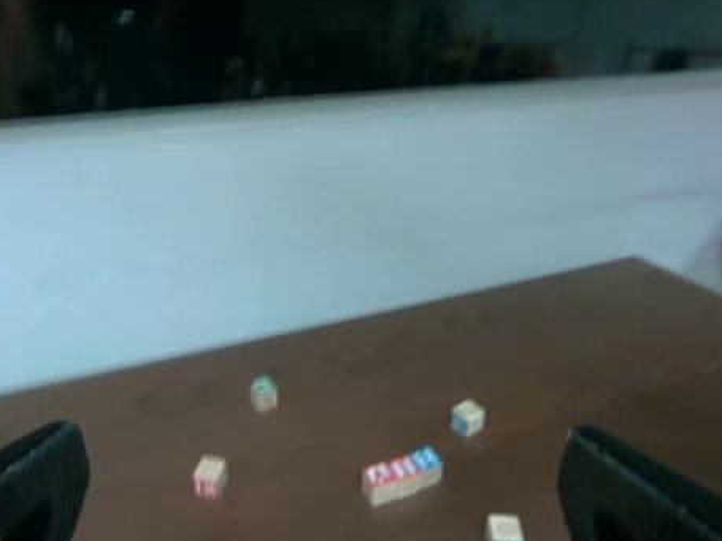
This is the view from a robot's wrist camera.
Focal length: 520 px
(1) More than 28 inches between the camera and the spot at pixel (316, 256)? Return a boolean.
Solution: True
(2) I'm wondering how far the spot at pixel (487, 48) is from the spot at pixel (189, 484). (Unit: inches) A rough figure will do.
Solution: About 37 inches.
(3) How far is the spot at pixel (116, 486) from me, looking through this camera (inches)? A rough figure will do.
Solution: About 24 inches.
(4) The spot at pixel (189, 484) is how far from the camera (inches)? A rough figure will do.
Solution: About 24 inches.
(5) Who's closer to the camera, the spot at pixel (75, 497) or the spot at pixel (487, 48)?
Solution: The spot at pixel (75, 497).
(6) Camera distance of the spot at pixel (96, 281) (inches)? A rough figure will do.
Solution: About 30 inches.
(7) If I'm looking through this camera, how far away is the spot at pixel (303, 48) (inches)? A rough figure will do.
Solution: About 37 inches.
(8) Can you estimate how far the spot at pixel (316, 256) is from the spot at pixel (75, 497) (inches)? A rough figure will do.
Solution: About 32 inches.
